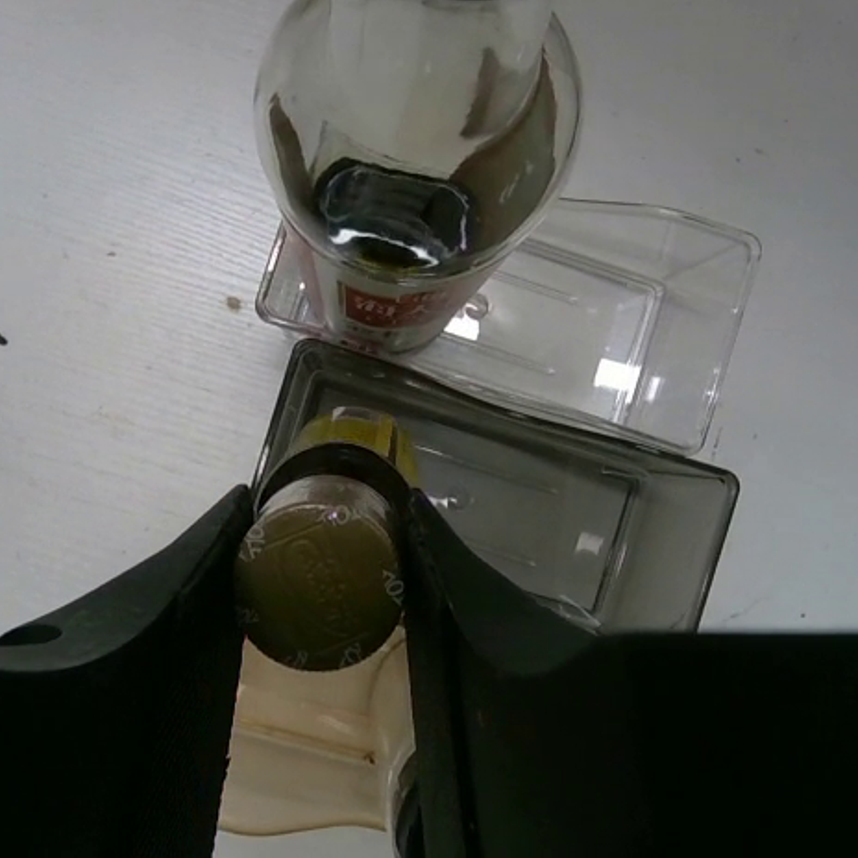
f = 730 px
the cap at (318, 588) depth (millimetres) = 114
the cap at (318, 588) grasp width (millimetres) = 26
